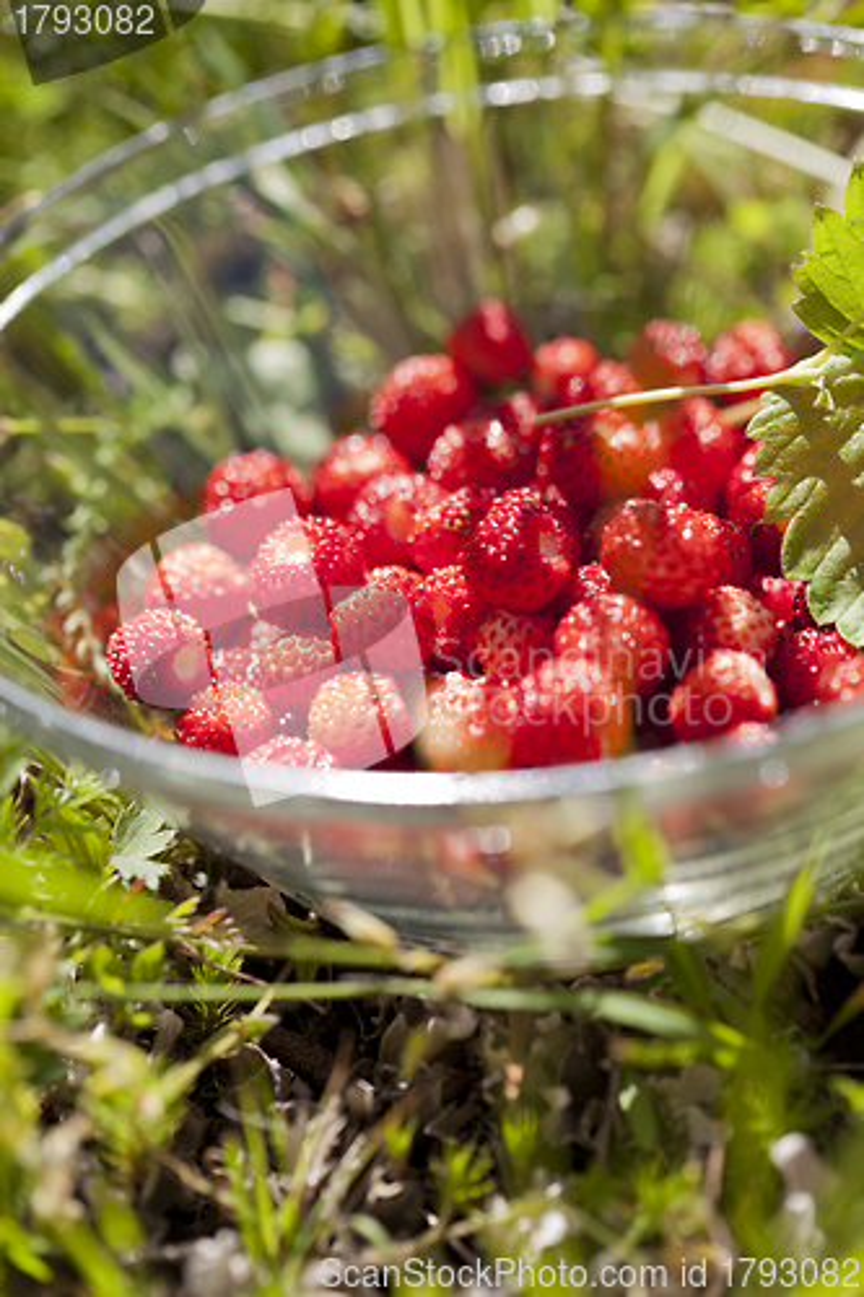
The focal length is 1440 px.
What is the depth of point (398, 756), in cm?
15.2
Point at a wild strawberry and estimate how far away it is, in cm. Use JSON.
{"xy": [665, 553], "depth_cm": 15.5}
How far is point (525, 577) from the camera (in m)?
0.158
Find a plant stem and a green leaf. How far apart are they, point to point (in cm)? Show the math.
Plant stem: pixel (675, 395), depth ≈ 15.4 cm
Green leaf: pixel (141, 846), depth ≈ 15.1 cm
Gap across the image ≈ 7.4 cm
Depth gap = 15.4 − 15.1 = 0.3 cm
Straight-line distance = √(gap across the image² + depth gap²) = √(7.4² + 0.3²) = 7.4 cm
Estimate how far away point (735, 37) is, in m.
0.200
